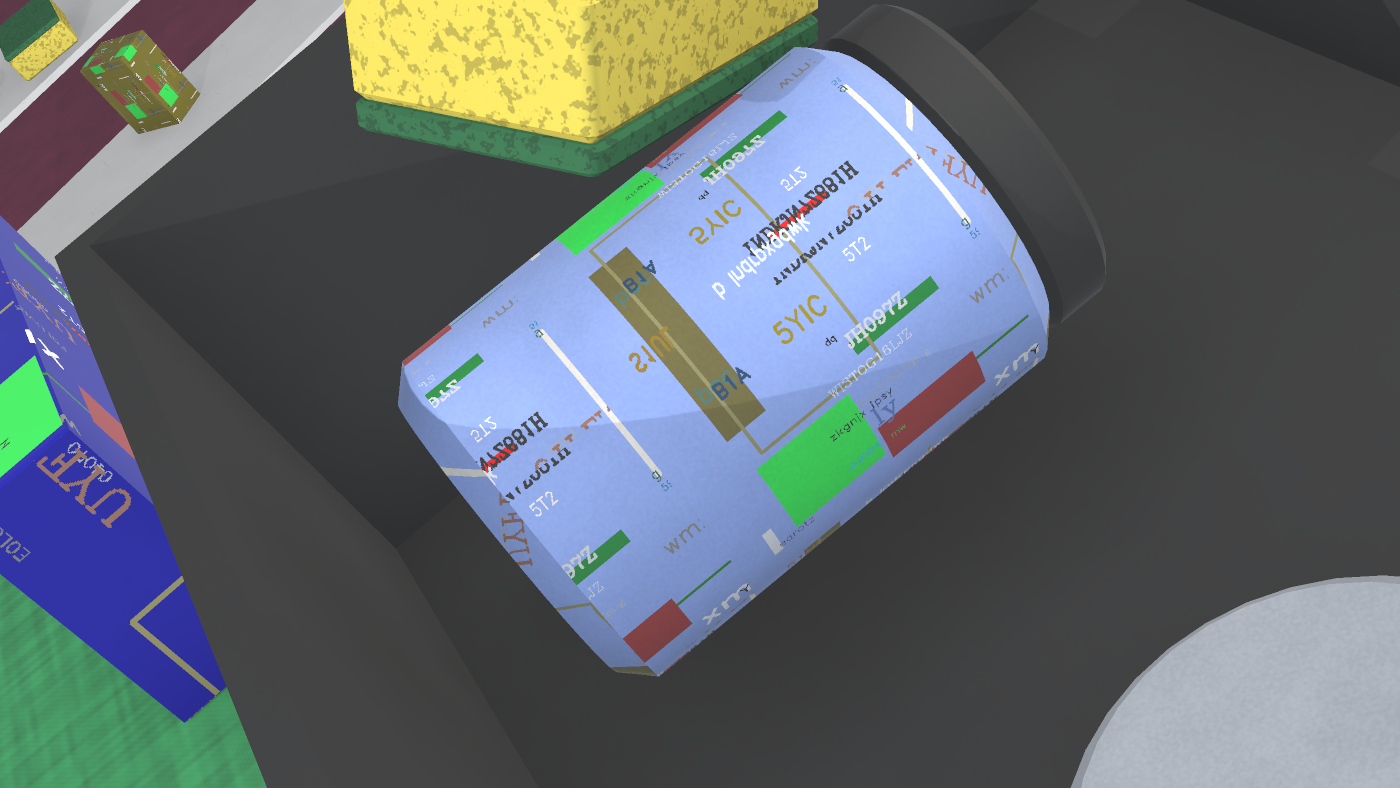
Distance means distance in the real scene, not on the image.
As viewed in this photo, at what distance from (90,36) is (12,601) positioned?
1.526 meters

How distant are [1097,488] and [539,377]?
0.392 ft

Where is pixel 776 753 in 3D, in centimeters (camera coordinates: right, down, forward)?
(1.5, 7.3, 38.6)

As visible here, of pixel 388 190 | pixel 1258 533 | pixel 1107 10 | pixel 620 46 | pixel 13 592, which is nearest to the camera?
pixel 620 46

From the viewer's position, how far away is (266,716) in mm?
282

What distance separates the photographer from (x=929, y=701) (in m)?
0.374

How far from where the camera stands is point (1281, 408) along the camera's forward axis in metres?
0.377

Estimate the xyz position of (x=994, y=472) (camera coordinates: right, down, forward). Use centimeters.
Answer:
(6.3, 1.7, 40.6)

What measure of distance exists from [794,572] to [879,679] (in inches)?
1.61

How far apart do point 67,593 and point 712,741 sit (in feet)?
0.585

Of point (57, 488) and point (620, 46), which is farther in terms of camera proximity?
point (57, 488)

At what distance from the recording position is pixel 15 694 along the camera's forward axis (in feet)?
1.835

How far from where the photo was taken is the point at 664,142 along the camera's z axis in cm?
48.5

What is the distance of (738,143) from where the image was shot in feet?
1.181

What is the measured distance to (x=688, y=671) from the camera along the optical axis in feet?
1.361

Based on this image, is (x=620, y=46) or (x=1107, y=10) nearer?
(x=620, y=46)

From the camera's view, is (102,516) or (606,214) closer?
(606,214)

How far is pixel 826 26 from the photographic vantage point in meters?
0.490

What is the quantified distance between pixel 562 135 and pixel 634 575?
80 mm

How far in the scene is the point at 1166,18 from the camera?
0.480m

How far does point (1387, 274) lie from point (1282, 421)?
4.0 centimetres

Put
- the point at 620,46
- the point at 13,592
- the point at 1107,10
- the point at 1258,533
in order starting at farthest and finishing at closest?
1. the point at 13,592
2. the point at 1107,10
3. the point at 1258,533
4. the point at 620,46

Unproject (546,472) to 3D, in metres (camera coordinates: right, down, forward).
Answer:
(-0.027, 0.014, 0.342)
